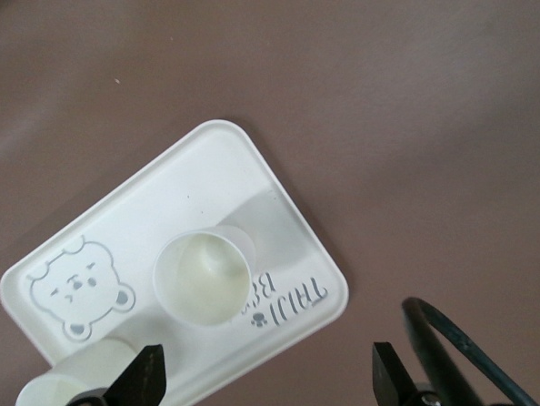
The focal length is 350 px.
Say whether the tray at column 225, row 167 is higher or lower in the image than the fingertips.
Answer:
higher
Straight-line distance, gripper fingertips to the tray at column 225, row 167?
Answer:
around 20.5 cm
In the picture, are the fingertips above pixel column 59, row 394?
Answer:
yes
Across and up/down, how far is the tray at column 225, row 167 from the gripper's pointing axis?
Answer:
4.9 cm to the left, 8.8 cm up
